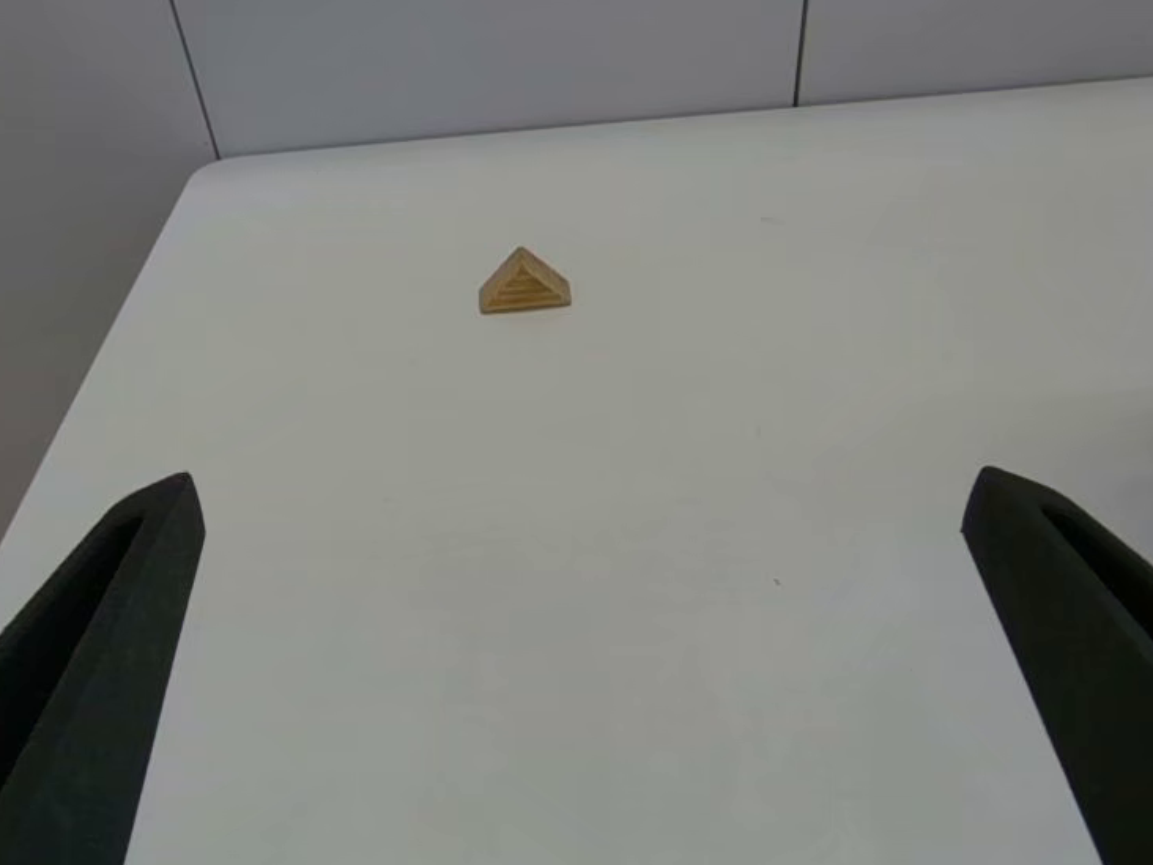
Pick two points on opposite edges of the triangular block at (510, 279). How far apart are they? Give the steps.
True size ≈ 4.0 cm
Edge pixels: (483, 282), (560, 275)
Size in the image = sqrt((560 - 483)^2 + (282 - 275)^2) = 77 px
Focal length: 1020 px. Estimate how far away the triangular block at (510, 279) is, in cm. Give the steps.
Depth = focal length * true size / size in the image = 1020 * 4.0 / 77 = 53.0 cm
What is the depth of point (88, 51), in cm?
65.5
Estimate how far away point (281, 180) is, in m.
0.670
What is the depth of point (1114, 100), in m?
0.653
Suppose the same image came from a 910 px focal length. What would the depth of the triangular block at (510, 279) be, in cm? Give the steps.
Depth = focal length * true size / size in the image = 910 * 4.0 / 77 = 47.3 cm
